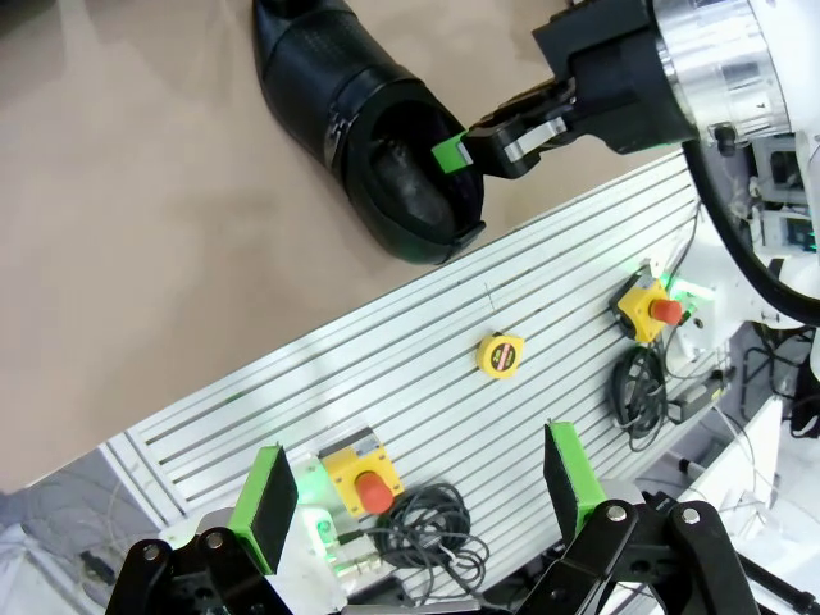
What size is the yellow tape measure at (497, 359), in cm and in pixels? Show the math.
True size ≈ 6.1 cm
Endpoints: (494, 378), (503, 333)
Size in the image = sqrt((503 - 494)^2 + (378 - 333)^2) = 46 px
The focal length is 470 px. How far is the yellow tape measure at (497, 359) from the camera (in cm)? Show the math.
Distance from the camera = focal length * true size / size in the image = 470 * 6.1 / 46 = 62.3 cm
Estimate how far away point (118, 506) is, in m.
1.17
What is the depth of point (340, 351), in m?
0.55
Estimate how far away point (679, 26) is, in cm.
16.2
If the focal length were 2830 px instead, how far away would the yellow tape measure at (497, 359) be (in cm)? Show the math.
Distance from the camera = focal length * true size / size in the image = 2830 * 6.1 / 46 = 375.3 cm
